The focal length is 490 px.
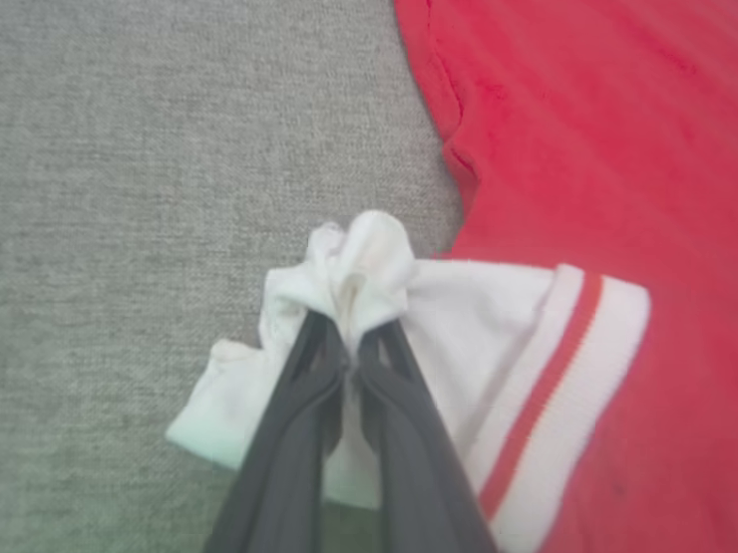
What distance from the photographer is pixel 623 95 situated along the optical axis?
6.78 inches

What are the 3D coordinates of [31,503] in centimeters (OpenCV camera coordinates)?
(-6.2, 4.2, 8.7)

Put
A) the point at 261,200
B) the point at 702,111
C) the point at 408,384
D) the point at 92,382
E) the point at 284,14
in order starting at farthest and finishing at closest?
the point at 702,111
the point at 284,14
the point at 261,200
the point at 92,382
the point at 408,384

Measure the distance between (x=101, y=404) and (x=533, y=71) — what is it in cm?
16.1

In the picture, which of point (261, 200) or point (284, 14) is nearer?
point (261, 200)

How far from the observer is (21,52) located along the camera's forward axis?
0.415 feet

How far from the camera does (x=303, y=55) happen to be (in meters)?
0.15

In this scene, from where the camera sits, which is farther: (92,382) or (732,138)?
(732,138)

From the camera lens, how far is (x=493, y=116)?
0.15 metres

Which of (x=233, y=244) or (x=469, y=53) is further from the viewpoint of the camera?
(x=469, y=53)

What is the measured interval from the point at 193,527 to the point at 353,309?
5.1cm

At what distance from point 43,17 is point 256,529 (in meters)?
0.15

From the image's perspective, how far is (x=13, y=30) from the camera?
0.13 m

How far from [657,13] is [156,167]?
209mm

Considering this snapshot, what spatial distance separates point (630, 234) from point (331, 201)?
90 millimetres

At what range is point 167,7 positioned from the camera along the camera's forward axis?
0.473ft

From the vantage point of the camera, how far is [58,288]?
10.3cm

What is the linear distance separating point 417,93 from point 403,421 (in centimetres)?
11.2

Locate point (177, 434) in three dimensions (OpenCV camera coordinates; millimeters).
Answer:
(-37, 31, 95)

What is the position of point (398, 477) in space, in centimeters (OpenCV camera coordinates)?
(0.4, 2.7, 6.5)

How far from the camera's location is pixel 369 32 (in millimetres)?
158

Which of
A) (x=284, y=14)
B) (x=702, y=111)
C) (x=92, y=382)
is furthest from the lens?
(x=702, y=111)

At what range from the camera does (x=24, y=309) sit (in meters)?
0.10
